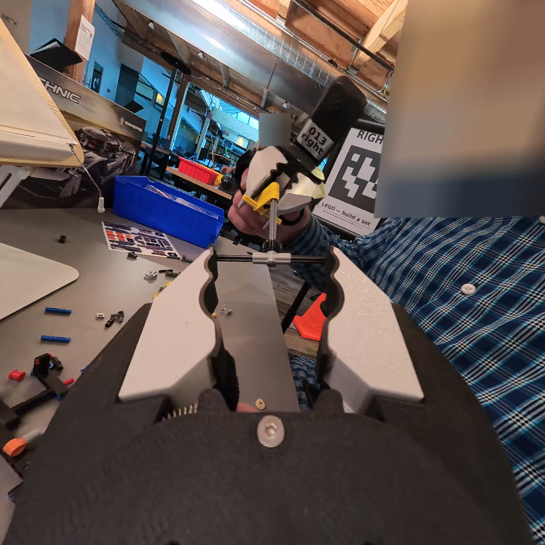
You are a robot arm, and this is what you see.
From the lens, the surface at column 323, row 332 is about 7.7 cm away.
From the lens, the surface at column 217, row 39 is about 341.9 cm away.
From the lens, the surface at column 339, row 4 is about 299.6 cm away.
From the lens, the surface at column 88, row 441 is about 5.1 cm away.
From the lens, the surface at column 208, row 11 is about 321.3 cm away.
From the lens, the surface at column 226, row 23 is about 302.1 cm away.
